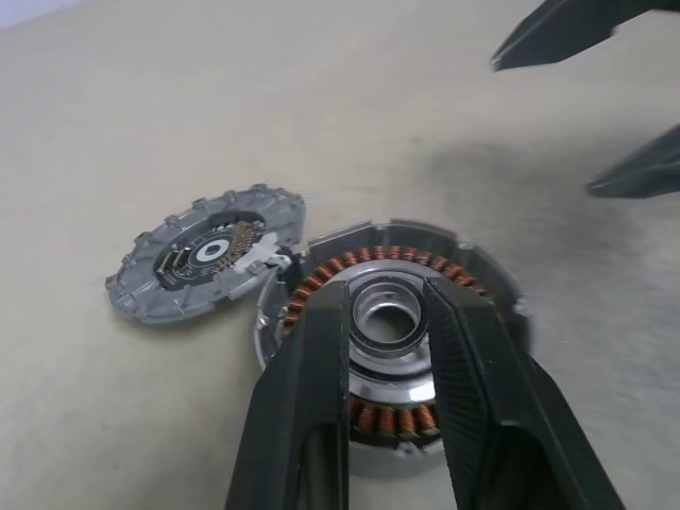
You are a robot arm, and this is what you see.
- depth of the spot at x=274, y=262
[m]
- The camera is 0.155 m from the spot at x=274, y=262.
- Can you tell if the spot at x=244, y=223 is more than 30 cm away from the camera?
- nope
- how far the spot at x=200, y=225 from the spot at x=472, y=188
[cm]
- About 13.8 cm.
